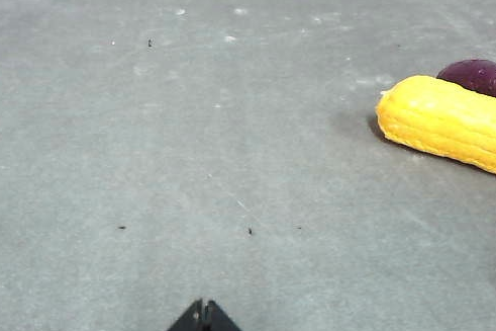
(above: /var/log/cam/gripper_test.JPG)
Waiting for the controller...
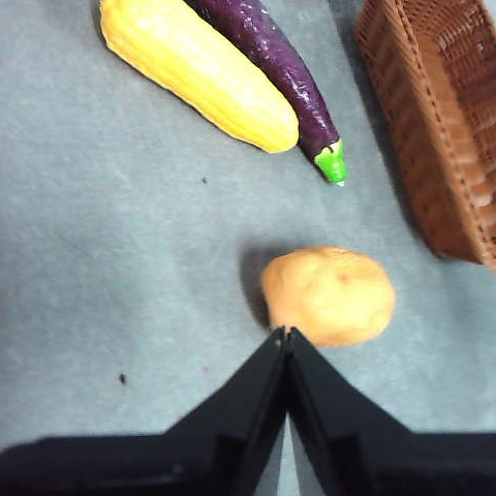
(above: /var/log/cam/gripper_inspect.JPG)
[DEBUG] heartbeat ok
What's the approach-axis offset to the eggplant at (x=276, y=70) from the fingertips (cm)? The eggplant at (x=276, y=70) is 22 cm ahead.
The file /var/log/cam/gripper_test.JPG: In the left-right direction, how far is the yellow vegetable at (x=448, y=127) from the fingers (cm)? 15 cm to the right, approximately.
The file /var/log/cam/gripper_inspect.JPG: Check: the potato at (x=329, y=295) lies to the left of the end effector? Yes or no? No
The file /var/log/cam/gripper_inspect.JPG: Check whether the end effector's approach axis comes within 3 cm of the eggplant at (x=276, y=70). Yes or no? No
